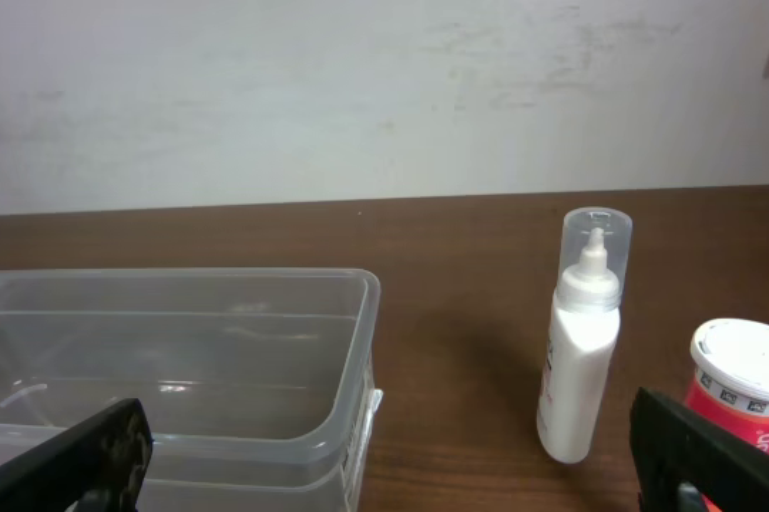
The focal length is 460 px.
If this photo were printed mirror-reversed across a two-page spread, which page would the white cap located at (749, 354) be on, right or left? Left
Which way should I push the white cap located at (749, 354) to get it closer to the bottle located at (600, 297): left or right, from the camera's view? Left
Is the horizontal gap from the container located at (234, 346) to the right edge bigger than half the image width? Yes
